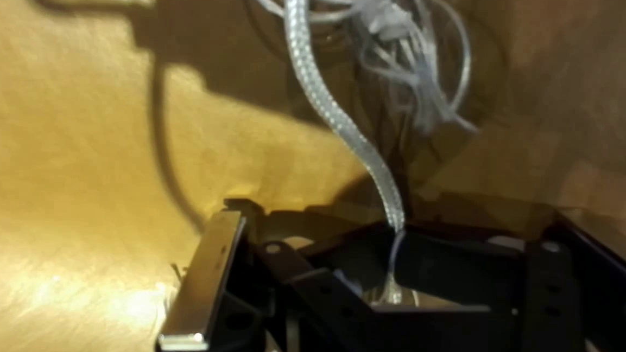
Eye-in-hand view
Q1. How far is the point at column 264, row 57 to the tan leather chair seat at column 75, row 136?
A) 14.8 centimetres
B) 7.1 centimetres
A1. B

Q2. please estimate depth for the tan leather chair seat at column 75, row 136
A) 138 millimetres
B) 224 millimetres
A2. A

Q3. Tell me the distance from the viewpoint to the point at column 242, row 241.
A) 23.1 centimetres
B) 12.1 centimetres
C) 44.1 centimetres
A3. B

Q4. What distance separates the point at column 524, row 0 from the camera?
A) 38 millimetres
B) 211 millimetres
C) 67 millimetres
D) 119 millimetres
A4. D

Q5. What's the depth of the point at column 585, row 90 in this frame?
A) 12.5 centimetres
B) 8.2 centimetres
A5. A

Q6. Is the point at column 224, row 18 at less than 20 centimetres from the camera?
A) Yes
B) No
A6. A

